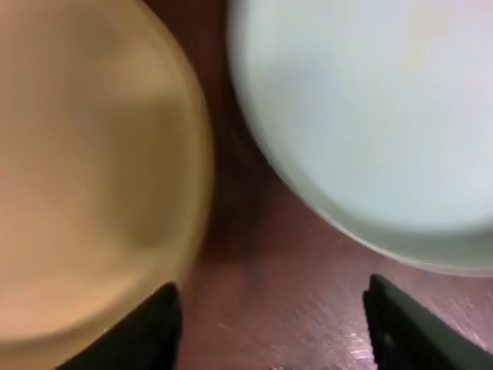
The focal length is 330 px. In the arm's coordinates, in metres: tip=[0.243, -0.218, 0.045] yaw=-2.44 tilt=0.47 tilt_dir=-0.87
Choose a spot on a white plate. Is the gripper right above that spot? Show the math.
White plate: at (324, 85)
Going straight down, the gripper lands at: (265, 265)
Gap right in the image ≈ 0.026 m
Gap up in the image ≈ 0.082 m
Image right, in the arm's axes = (cos(yaw), sin(yaw)) = (cos(-2.44), sin(-2.44)) = (-0.764, -0.645)
Image up, in the arm's axes = (-sin(yaw), cos(yaw)) = (0.645, -0.764)
Move = gap right × image right + gap up × image up = 0.026 × (-0.764, -0.645) + 0.082 × (0.645, -0.764) = (0.033, -0.079) m
Goal = tip + move = (0.243, -0.218) + (0.033, -0.079) = (0.276, -0.297) m
Distance to move = √(0.033² + (-0.079)²) = 0.086 m
Lined up (within 0.02 m)? 0.086 ≥ 0.02, so no
